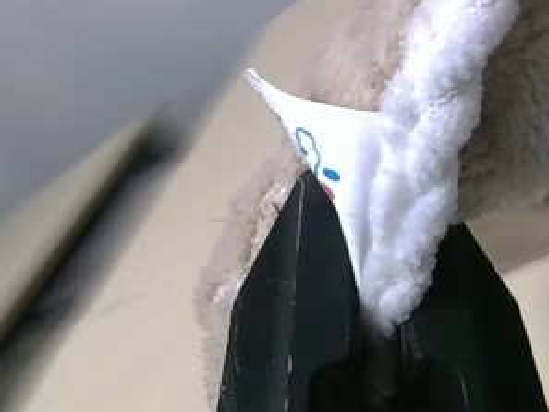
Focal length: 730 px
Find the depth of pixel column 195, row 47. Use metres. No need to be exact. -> 1.56 m
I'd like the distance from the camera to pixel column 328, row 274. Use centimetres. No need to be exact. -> 9 cm
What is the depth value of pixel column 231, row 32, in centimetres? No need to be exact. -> 149 cm
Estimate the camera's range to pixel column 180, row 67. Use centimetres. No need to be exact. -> 163 cm
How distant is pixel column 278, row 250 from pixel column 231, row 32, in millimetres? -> 1443 mm
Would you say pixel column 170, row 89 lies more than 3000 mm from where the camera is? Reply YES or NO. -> NO
